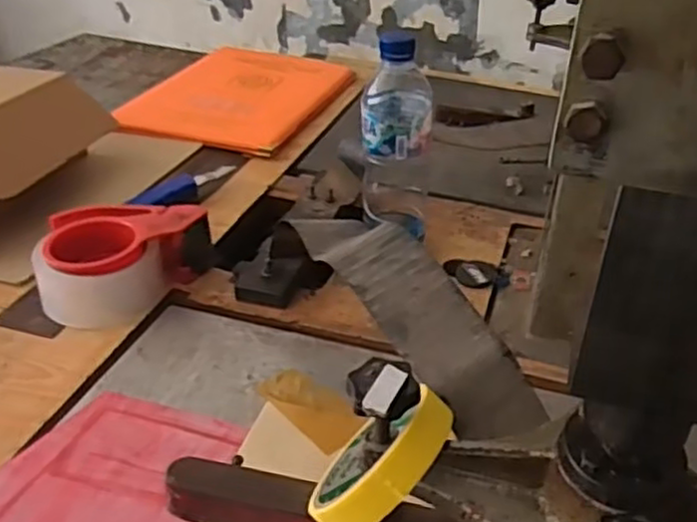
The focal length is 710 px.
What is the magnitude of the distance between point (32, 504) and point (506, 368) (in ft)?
1.065

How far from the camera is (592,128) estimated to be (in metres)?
0.215

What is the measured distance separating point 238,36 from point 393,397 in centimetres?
171.2

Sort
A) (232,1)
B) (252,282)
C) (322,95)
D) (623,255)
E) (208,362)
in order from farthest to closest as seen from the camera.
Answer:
(232,1)
(322,95)
(252,282)
(208,362)
(623,255)

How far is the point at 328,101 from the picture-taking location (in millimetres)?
1071

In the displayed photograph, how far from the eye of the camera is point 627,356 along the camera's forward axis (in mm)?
275

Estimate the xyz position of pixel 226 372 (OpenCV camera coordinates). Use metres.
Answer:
(-0.098, 0.091, 0.602)

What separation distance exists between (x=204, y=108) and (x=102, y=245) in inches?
17.40

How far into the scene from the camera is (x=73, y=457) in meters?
0.531

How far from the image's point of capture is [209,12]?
1891 mm

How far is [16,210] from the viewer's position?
2.464ft

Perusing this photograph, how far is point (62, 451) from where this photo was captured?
1.759 ft

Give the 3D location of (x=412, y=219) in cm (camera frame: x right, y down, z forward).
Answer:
(6.9, -4.4, 75.3)

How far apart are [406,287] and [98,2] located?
184.6 cm

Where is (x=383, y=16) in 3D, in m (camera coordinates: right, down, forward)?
(0.087, -0.594, 1.709)

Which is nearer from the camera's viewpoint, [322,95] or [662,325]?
[662,325]

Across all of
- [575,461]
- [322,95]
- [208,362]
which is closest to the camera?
[575,461]

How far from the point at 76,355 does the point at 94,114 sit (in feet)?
1.084

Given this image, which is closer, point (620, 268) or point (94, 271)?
point (620, 268)

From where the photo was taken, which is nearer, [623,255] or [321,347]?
[623,255]

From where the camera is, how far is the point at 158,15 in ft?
6.460

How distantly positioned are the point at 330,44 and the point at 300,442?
143.9 cm

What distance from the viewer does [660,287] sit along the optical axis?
252 millimetres
